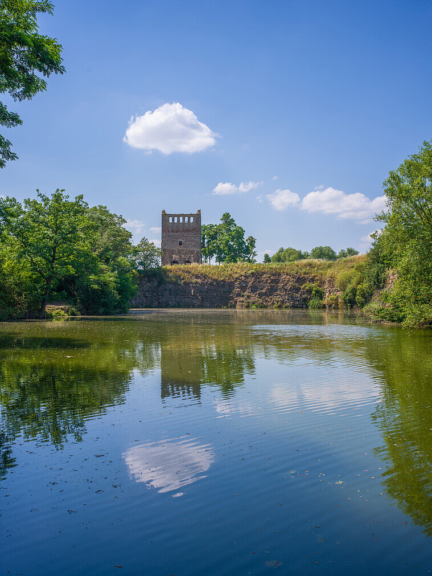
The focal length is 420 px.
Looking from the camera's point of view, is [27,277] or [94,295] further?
[94,295]

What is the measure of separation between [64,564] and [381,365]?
10.4 meters

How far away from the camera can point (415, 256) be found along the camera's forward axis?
65.3 feet

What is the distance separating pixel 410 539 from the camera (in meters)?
3.46

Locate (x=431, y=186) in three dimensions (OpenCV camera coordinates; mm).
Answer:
(10912, -5161, 21284)

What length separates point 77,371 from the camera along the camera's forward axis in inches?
416

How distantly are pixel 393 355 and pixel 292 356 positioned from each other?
10.8 ft

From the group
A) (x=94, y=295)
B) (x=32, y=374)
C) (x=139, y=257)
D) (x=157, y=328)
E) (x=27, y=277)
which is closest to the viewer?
(x=32, y=374)

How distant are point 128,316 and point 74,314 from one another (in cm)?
484

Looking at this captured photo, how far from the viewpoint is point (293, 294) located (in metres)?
60.7

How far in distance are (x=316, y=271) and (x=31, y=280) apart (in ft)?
130

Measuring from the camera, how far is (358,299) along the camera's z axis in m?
45.8

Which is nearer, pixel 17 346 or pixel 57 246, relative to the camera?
pixel 17 346

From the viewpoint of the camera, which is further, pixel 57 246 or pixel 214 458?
pixel 57 246

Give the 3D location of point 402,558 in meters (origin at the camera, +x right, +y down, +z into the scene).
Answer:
(1.45, 2.11, 3.22)

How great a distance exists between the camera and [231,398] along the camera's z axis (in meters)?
8.10

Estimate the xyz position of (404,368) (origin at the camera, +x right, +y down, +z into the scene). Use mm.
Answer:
(5055, 2173, 11178)

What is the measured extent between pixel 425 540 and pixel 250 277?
59.3 m

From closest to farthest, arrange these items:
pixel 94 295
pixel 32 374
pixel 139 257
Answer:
pixel 32 374 → pixel 94 295 → pixel 139 257

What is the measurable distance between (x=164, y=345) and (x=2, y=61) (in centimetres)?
1075

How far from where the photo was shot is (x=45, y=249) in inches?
1236

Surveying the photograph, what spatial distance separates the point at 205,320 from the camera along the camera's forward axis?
104 ft

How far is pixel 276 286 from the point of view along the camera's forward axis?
6162cm
